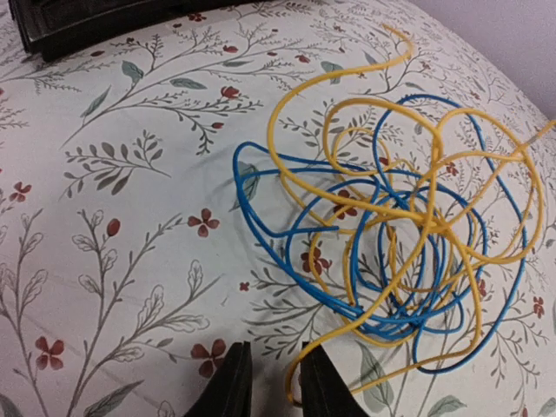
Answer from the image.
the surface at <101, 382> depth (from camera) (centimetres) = 7.9
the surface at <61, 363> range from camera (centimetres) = 7.7
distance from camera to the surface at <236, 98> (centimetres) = 16.6
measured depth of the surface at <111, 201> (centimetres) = 11.5
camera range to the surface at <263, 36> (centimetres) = 21.6
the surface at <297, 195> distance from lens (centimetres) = 14.0
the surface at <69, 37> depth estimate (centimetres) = 13.3
